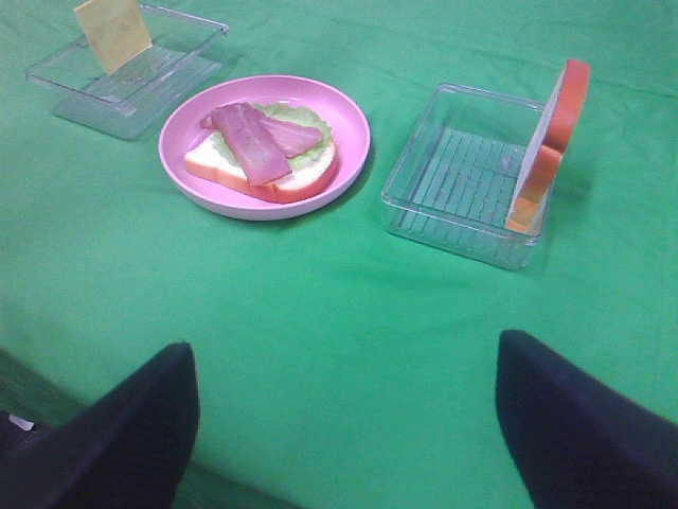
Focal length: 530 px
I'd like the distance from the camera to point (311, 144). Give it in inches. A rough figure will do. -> 20 in.
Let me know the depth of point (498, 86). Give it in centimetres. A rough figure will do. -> 63 cm.
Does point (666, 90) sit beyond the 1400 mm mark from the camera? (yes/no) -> No.
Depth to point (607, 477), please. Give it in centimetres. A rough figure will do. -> 8 cm.
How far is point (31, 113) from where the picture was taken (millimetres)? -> 587 mm.
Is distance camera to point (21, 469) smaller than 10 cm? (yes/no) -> Yes.
